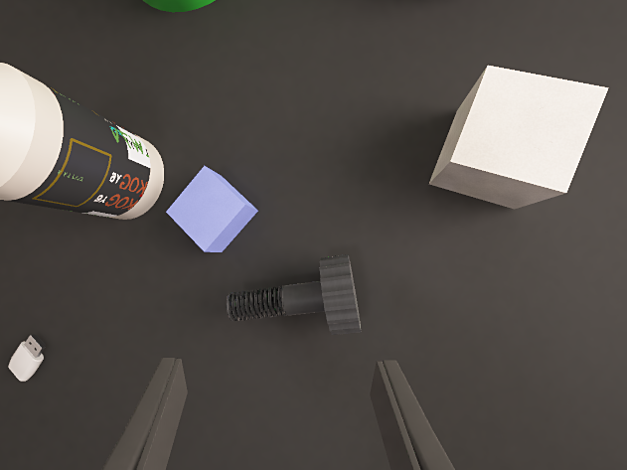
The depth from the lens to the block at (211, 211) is 17 centimetres.
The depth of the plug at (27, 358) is 20 centimetres.
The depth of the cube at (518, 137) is 14 centimetres.
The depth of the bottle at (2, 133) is 11 centimetres.
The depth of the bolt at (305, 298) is 16 centimetres.
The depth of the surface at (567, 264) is 17 centimetres.
